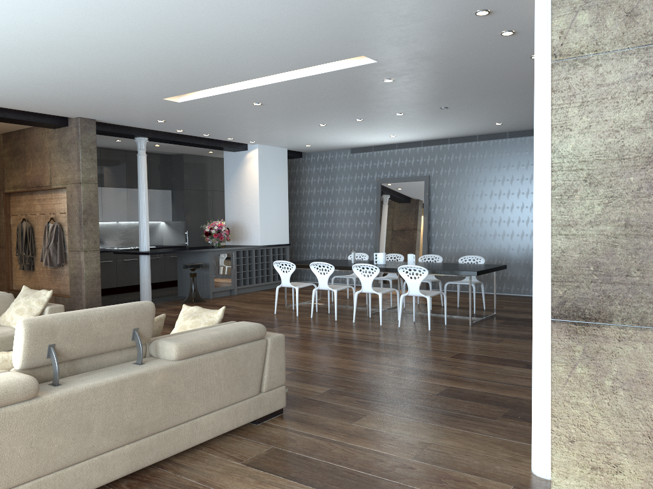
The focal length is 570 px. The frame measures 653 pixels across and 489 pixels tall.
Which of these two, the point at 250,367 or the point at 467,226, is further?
the point at 467,226

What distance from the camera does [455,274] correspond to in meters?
7.45

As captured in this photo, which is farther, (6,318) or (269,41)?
(6,318)

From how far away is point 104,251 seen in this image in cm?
1116

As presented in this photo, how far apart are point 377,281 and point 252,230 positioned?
9.21 feet

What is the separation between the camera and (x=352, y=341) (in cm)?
659

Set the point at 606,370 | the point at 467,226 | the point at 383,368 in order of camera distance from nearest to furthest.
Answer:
the point at 606,370
the point at 383,368
the point at 467,226

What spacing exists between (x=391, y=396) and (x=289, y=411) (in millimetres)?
858

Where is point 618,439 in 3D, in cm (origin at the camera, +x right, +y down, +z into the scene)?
(109, 72, 210)

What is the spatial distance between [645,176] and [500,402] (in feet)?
8.98

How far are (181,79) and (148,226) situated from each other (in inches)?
163

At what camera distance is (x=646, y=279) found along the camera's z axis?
2.03 meters

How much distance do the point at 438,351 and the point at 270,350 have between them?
2630 mm

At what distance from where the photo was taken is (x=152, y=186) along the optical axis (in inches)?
496

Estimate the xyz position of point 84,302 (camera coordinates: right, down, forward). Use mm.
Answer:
(-3599, 858, 8410)

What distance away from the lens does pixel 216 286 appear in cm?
1062

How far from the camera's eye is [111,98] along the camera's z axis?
7107 millimetres

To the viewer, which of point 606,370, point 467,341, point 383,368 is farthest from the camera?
point 467,341

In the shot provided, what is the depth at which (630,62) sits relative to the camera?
6.66 ft

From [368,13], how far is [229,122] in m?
4.98

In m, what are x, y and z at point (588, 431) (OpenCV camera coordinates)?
(1.00, 0.72, 2.16)

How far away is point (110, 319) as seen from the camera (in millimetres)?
3138

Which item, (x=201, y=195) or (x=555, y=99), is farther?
(x=201, y=195)
